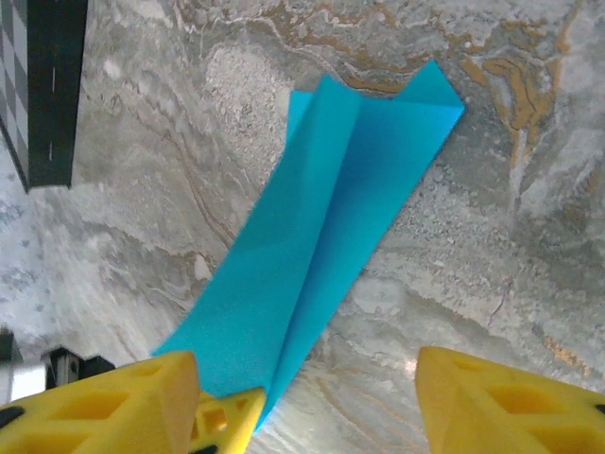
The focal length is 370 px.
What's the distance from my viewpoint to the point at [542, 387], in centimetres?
6.9 cm
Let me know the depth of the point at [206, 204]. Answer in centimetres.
22.3 cm
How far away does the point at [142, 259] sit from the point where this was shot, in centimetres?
30.8 cm
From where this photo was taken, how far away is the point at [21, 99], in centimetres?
34.1 cm
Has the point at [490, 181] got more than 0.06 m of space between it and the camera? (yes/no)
yes
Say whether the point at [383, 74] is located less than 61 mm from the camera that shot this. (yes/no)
no
